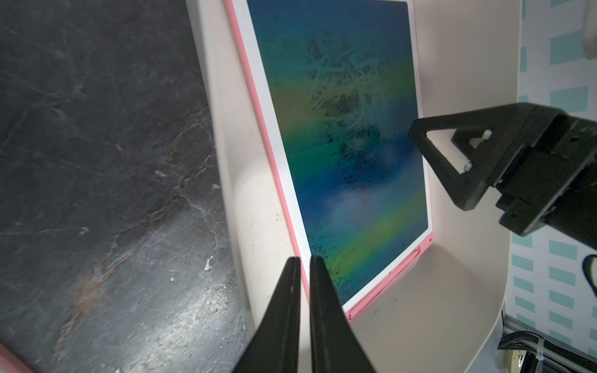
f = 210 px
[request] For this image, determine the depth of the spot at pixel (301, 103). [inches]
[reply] 5.6 in, roughly.
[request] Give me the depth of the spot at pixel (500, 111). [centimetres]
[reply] That's 14.3 cm.
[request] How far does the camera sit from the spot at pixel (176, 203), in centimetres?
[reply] It's roughly 12.1 cm from the lens.
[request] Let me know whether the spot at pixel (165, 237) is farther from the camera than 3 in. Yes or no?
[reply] yes
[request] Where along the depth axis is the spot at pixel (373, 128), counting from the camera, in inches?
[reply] Looks like 7.2 in.
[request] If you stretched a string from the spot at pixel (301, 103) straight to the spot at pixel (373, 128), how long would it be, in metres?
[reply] Around 0.075 m, point to point.
